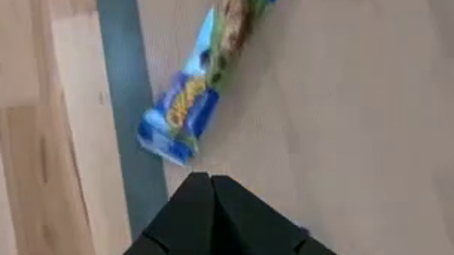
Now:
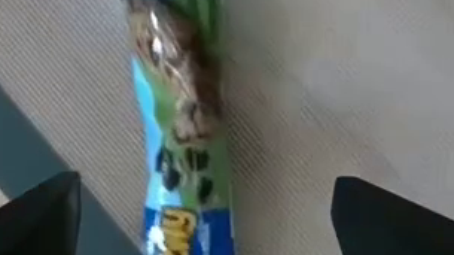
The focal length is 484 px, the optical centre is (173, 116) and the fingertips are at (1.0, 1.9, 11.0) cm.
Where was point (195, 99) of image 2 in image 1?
[236, 35]
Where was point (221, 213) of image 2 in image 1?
[215, 94]
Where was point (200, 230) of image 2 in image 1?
[202, 96]
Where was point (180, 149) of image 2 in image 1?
[217, 53]
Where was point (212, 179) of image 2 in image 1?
[223, 76]
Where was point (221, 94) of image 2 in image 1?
[245, 45]
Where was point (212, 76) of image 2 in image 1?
[246, 34]
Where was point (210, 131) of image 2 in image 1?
[233, 55]
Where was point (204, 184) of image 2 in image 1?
[218, 75]
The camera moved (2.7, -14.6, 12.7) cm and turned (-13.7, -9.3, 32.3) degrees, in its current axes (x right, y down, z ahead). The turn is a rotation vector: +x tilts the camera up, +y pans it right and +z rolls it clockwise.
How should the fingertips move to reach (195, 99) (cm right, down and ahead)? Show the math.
Match in image 1: (236, 35)
Lens distortion: small
Without the rotation = (236, 35) rotated by (13.7, 9.3, -32.3) degrees = (229, -137)
Parallax in y = -137 - 99 = -236 px
Pixels from centre = -137 - 116 = -253 px
Depth = (focal length · move down - pixels from centre · move ahead) / parallax = (484 · (-14.6) - (-253) · 12.7) / (-236) = (-7066.4 - (-3213.1)) / (-236) = -3853.3 / (-236) = 16.3 cm
Right of the camera = (x - centre x) · depth / focal length = (195 - 173) · 16.3 / 484 = 0.7 cm
Down from the camera = (y - centre y) · depth / focal length = (99 - 116) · 16.3 / 484 = -0.6 cm
Offset = (right, down, depth) - fingertips = (0.7, -0.6, 16.3) - (1.0, 1.9, 11.0) = (-0.3, -2.5, 5.3) cm
Between the fingers? no
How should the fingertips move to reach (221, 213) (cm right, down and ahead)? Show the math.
Match in image 1: (215, 94)
Lens distortion: small
Without the rotation = (215, 94) rotated by (13.7, 9.3, -32.3) degrees = (243, -65)
Parallax in y = -65 - 213 = -278 px
Pixels from centre = -65 - 116 = -181 px
Depth = (focal length · move down - pixels from centre · move ahead) / parallax = (484 · (-14.6) - (-181) · 12.7) / (-278) = (-7066.4 - (-2298.7)) / (-278) = -4767.7 / (-278) = 17.1 cm
Right of the camera = (x - centre x) · depth / focal length = (221 - 173) · 17.1 / 484 = 1.7 cm
Down from the camera = (y - centre y) · depth / focal length = (213 - 116) · 17.1 / 484 = 3.4 cm
Offset = (right, down, depth) - fingertips = (1.7, 3.4, 17.1) - (1.0, 1.9, 11.0) = (0.7, 1.5, 6.1) cm
Between the fingers? no
